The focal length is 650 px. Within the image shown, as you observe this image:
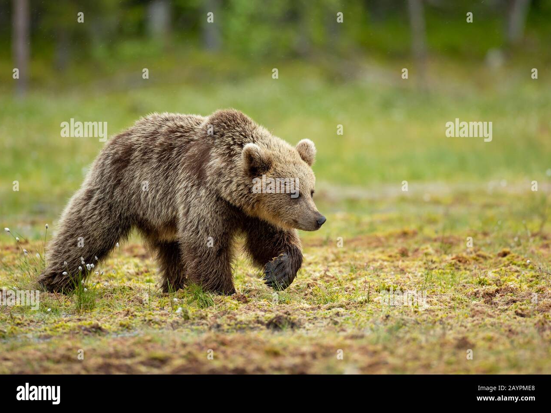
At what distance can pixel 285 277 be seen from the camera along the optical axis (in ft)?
22.9

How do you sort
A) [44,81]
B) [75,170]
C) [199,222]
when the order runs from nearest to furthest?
[199,222]
[75,170]
[44,81]

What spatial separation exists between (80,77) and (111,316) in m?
36.0

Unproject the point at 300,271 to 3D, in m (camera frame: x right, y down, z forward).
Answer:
(0.33, 0.85, 8.41)

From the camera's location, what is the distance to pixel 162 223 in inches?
294

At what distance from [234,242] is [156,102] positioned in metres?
21.1

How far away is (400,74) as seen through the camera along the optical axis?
127 ft

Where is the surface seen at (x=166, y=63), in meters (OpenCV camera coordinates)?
(-6.70, -8.79, 39.78)

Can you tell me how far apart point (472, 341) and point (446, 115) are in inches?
829

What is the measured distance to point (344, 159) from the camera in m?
19.3

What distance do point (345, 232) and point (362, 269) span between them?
9.49 feet

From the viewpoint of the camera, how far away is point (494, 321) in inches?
231

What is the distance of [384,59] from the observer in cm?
4237

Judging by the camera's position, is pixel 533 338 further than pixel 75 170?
No

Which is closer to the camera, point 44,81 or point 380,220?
point 380,220

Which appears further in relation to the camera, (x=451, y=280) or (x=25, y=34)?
(x=25, y=34)

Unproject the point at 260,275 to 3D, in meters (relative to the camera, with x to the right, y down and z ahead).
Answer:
(-0.18, 0.81, 7.56)

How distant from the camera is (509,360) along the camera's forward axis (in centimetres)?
478

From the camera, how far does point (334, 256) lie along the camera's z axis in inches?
360

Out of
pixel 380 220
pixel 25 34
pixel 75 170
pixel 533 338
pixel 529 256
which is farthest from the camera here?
pixel 25 34

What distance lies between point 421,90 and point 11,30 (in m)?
30.1

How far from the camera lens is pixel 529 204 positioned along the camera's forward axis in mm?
12748

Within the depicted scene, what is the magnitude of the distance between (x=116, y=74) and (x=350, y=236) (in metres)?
31.6
